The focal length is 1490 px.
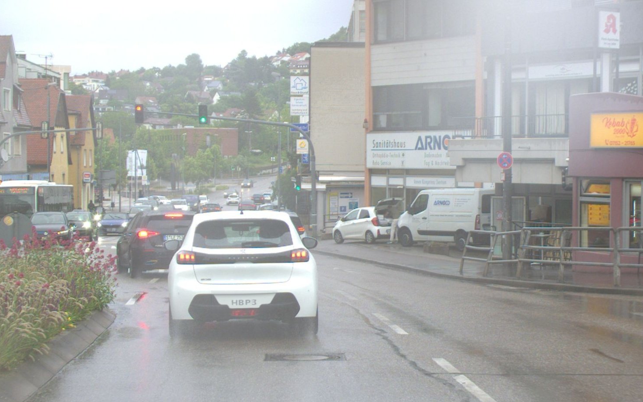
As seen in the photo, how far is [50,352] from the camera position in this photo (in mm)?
13072

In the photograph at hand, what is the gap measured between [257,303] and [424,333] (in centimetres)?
316

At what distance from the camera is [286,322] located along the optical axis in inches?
627

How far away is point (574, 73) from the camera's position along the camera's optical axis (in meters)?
46.5

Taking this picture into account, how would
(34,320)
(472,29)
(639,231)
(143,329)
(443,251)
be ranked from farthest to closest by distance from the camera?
(472,29) → (443,251) → (639,231) → (143,329) → (34,320)

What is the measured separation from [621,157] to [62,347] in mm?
18274

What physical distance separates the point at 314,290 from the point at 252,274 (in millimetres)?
694

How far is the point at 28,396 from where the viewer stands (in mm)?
11726

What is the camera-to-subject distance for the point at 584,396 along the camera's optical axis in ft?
39.6

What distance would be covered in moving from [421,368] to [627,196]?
16.6m

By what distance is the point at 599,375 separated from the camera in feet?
44.7

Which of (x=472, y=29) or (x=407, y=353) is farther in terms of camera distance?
(x=472, y=29)

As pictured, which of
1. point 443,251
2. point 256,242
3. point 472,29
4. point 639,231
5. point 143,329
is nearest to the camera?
point 256,242

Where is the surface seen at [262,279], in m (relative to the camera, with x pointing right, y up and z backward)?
(-0.63, -0.83, -15.93)

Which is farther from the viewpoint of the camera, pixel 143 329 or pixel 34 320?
pixel 143 329

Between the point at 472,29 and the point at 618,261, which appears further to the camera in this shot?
the point at 472,29

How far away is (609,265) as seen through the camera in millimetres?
30411

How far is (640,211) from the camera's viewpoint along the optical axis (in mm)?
29739

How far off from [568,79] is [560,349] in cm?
3158

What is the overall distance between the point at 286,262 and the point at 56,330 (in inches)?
136

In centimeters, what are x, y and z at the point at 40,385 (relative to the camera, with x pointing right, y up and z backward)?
(-235, -153, -1248)

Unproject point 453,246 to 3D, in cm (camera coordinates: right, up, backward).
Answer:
(450, -156, -5092)

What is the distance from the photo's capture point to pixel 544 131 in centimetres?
4509
